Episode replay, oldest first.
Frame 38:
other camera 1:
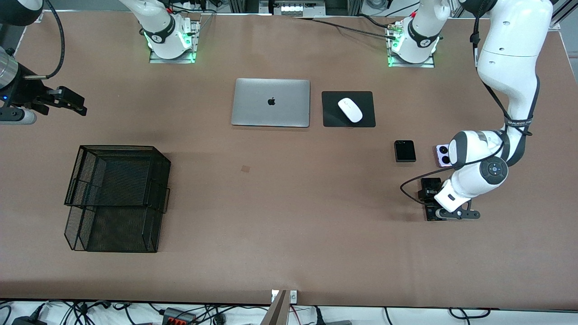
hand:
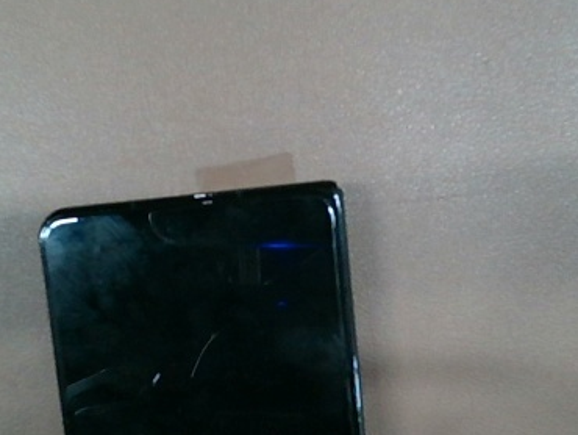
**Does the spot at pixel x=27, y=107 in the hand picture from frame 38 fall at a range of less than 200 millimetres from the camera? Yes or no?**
Yes

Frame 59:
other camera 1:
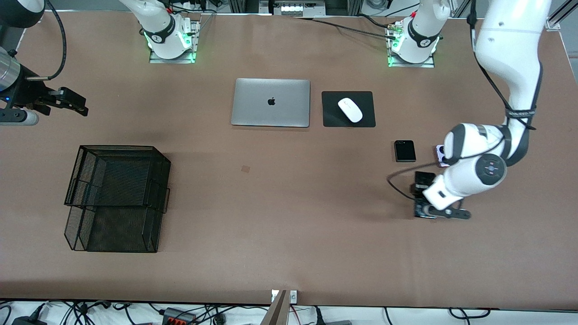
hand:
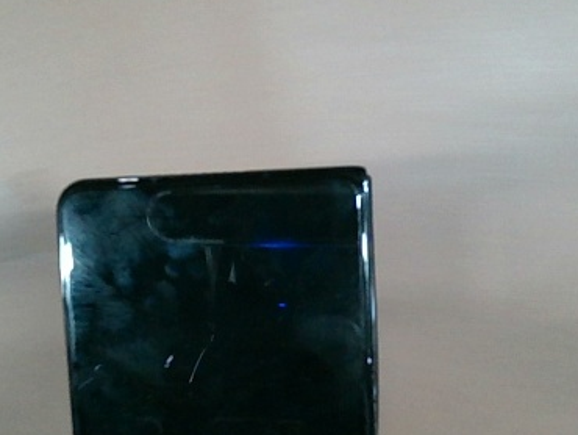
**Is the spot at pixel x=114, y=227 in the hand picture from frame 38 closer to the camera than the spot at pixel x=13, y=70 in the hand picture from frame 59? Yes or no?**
Yes

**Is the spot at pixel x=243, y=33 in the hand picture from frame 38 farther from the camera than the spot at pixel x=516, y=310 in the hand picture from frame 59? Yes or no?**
No

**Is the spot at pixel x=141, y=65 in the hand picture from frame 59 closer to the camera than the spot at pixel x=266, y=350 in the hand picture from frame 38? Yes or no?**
No

